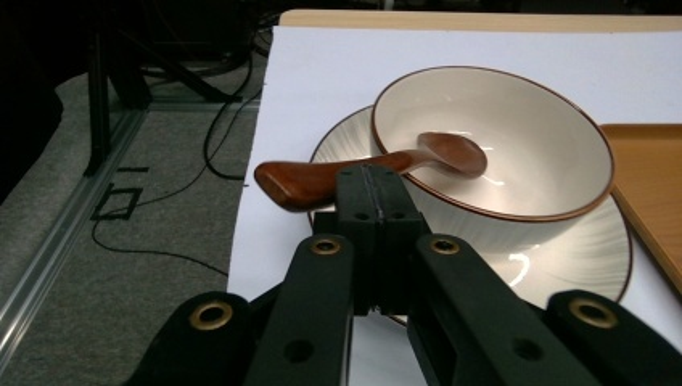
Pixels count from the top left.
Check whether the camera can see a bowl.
Yes
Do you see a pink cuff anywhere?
No
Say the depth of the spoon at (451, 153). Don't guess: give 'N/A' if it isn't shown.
Roughly 20.3 cm
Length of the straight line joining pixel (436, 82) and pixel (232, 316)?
Roughly 18.9 cm
